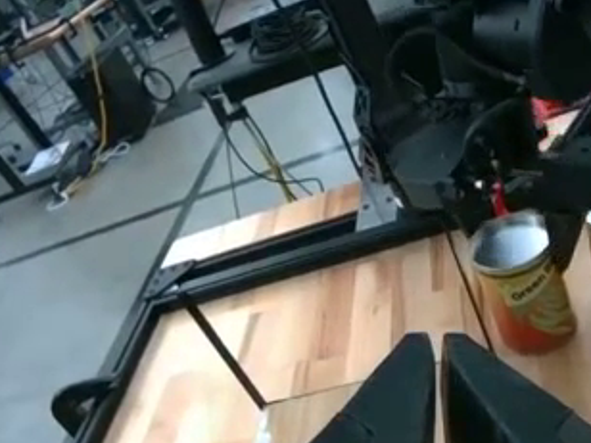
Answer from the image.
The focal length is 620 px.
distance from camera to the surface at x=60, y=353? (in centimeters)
The camera is 280.3 centimeters from the surface at x=60, y=353.
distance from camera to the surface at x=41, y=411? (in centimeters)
The camera is 250.5 centimeters from the surface at x=41, y=411.
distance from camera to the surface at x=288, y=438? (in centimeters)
The camera is 48.6 centimeters from the surface at x=288, y=438.
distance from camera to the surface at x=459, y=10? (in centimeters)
The camera is 37.8 centimeters from the surface at x=459, y=10.
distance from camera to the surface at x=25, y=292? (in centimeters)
The camera is 351.3 centimeters from the surface at x=25, y=292.
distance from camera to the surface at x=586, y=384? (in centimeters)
The camera is 44.6 centimeters from the surface at x=586, y=384.
